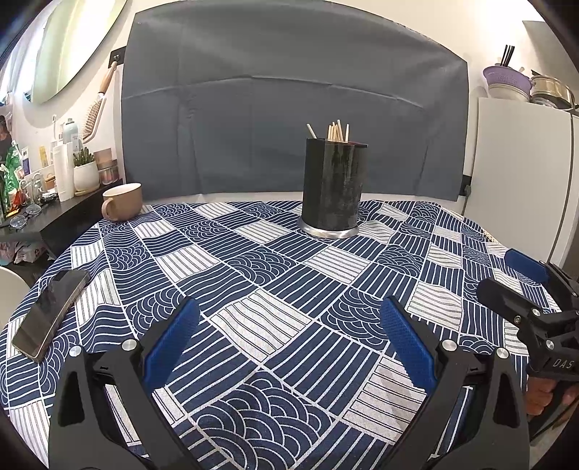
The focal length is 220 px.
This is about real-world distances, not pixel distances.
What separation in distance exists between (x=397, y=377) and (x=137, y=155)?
70.6cm

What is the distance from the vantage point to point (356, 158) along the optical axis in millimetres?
337

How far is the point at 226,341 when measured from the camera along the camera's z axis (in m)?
0.18

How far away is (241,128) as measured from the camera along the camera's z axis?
513mm

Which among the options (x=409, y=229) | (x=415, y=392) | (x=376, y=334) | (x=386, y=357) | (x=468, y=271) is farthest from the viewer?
(x=409, y=229)

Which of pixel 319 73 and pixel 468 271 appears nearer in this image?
pixel 468 271

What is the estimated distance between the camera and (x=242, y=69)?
0.44m

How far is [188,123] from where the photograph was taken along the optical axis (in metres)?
0.48

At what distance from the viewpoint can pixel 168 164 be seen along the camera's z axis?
0.52m

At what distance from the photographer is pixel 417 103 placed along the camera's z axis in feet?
1.75

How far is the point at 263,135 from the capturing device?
53.0 cm

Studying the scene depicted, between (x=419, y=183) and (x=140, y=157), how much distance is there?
878mm

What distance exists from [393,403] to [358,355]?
5.7 cm

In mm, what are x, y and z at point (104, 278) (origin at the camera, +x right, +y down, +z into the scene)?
(-252, 58, 223)

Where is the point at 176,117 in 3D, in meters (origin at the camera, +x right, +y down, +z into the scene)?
(-0.291, -0.306, 0.467)

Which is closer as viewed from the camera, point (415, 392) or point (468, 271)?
point (415, 392)

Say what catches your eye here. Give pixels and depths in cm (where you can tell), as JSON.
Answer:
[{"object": "phone", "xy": [50, 312]}, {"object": "dark cylindrical holder", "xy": [333, 188], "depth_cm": 35.1}, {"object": "tan mug", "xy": [121, 201], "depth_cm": 37.1}, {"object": "white cabinet", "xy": [521, 173]}, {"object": "dark shelf", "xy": [54, 213]}]

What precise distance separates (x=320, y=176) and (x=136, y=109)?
0.53 m
